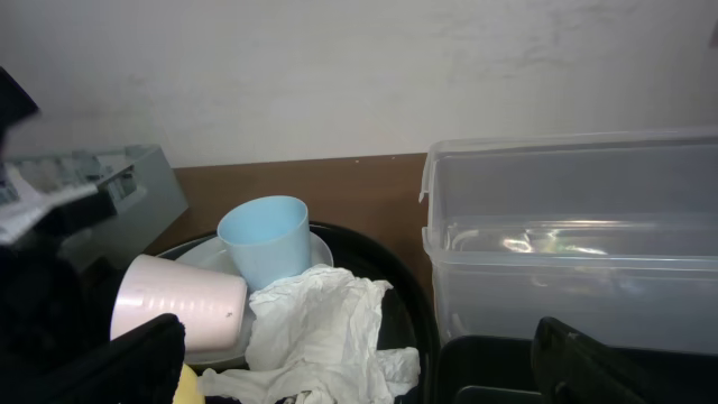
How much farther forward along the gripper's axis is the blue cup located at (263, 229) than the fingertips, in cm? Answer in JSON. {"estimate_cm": 23.0}
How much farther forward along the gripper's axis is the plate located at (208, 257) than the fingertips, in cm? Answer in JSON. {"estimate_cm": 27.1}
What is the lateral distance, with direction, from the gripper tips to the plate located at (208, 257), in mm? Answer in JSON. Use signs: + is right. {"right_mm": -167}
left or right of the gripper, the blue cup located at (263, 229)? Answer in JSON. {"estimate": "left"}
